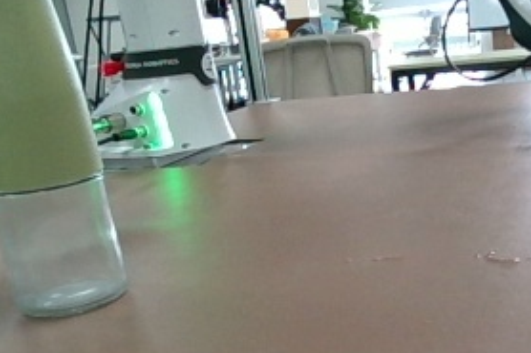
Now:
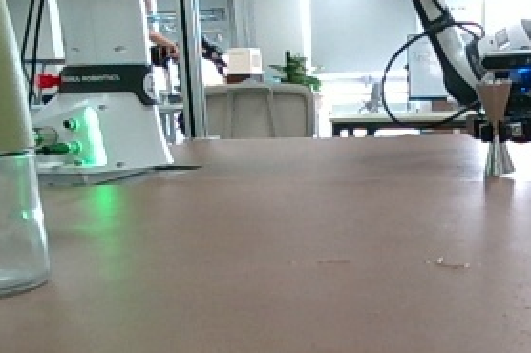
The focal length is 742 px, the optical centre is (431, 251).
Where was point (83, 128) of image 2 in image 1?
[148, 113]
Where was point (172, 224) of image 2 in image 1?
[237, 215]
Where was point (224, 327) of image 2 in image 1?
[286, 343]
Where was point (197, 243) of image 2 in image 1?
[260, 239]
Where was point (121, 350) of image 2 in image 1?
out of view
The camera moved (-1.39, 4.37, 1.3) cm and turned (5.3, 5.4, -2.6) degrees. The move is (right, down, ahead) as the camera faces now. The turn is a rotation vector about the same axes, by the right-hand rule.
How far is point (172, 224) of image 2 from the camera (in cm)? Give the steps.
Match in image 1: (237, 215)
Lens distortion: small
Corrected for the turn = (237, 215) rotated by (-5.3, -5.4, 2.6) degrees = (161, 273)
Parallax in y = 273 - 224 = 49 px
Pixels from centre = 273 - 251 = 22 px
Depth = (focal length · move down - pixels from centre · move ahead) / parallax = (742 · 4.37 - 22 · 1.3) / 49 = (3242.54 - 28.6) / 49 = 3213.94 / 49 = 65.6 cm
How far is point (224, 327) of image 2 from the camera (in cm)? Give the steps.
Match in image 1: (286, 343)
Lens distortion: small
Corrected for the turn = (286, 343) rotated by (-5.3, -5.4, 2.6) degrees = (203, 408)
Parallax in y = 408 - 327 = 81 px
Pixels from centre = 408 - 251 = 157 px
Depth = (focal length · move down - pixels from centre · move ahead) / parallax = (742 · 4.37 - 157 · 1.3) / 81 = (3242.54 - 204.1) / 81 = 3038.44 / 81 = 37.5 cm
